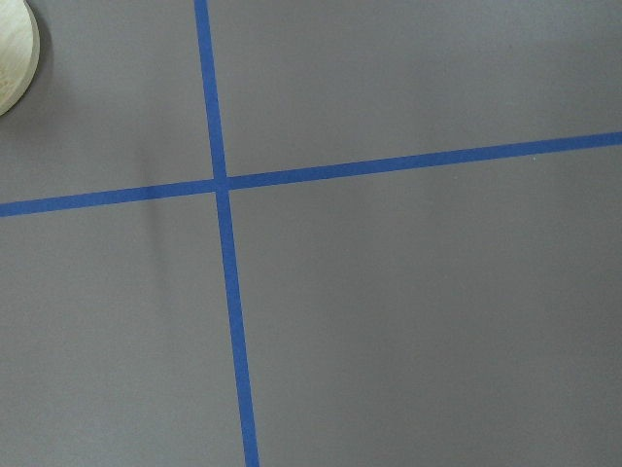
How far is the surface at column 5, row 353 away from the surface at column 542, row 310? Answer in centimetres. A rough figure will do. Answer in JSON. -> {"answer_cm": 40}
Camera-to-surface at column 470, row 320 range? Answer in centimetres. A rough figure will do. Answer in JSON. -> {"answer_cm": 34}
How much is the distance from the surface at column 145, row 168 to the surface at column 573, row 316? Answer in centimetres. A rough figure will do. Answer in JSON. -> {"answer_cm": 34}
Estimate how far from the lens the surface at column 573, row 316 is. Answer in centimetres. A rough figure will do. Answer in JSON. -> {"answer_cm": 34}
The surface at column 417, row 161 to the surface at column 470, row 320, how far? Answer in centimetres. A rough figure will do. Answer in JSON. -> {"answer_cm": 13}
